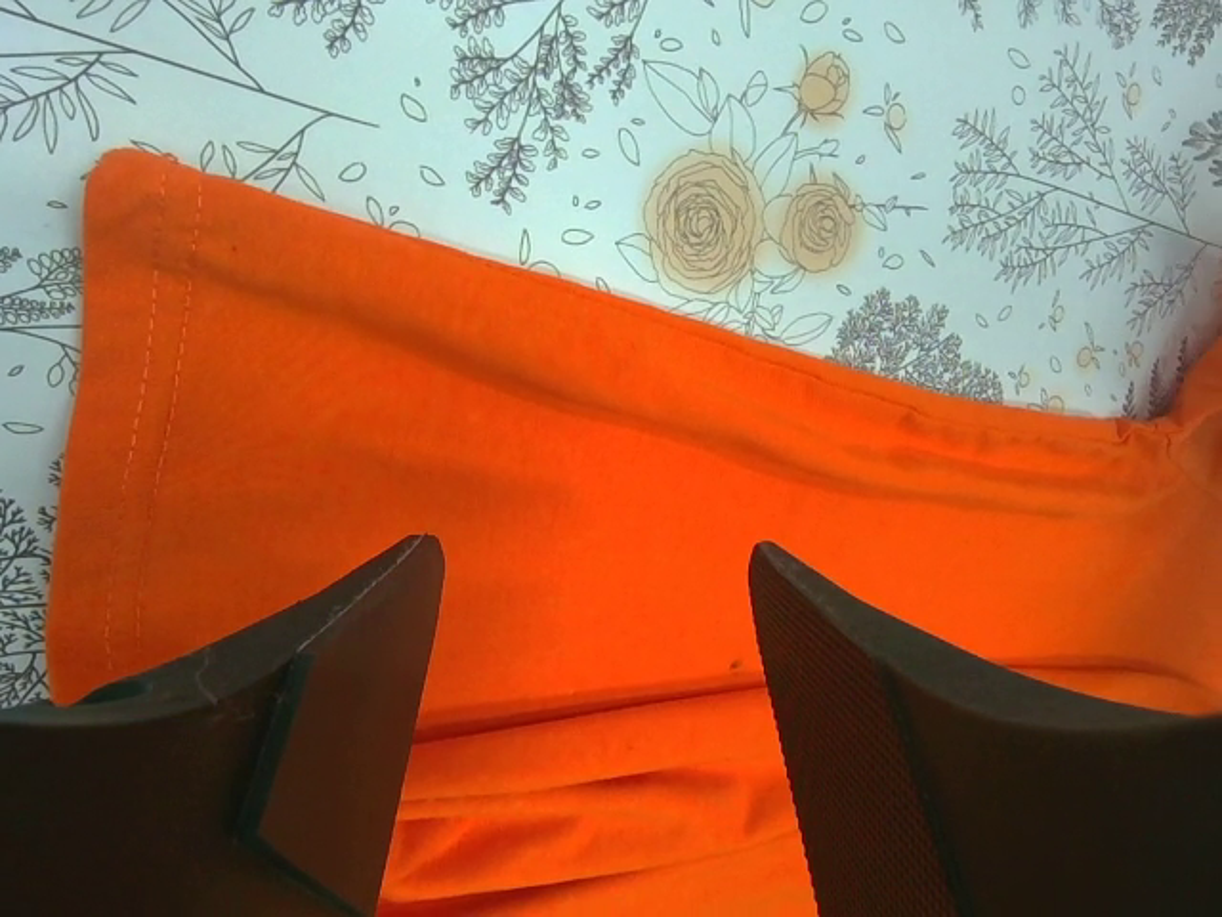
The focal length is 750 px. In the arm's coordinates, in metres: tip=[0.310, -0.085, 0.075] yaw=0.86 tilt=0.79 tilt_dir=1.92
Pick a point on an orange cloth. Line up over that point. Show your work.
Orange cloth: pixel (573, 440)
Where the gripper would land: (495, 492)
Error right in the image ≈ 0.022 m
Error up in the image ≈ 0.013 m
Image right, in the arm's axes = (cos(yaw), sin(yaw)) = (cos(0.86), sin(0.86)) = (0.652, 0.758)
Image up, in the arm's axes = (-sin(yaw), cos(yaw)) = (-0.758, 0.652)
Move = error right × image right + error up × image up = 0.022 × (0.652, 0.758) + 0.013 × (-0.758, 0.652) = (0.004, 0.025) m
Goal = tip + move = (0.310, -0.085) + (0.004, 0.025) = (0.314, -0.060) m
Length of the move = √(0.004² + 0.025²) = 0.025 m
Already lined up (within 0.02 m)? 0.025 ≥ 0.02, so no
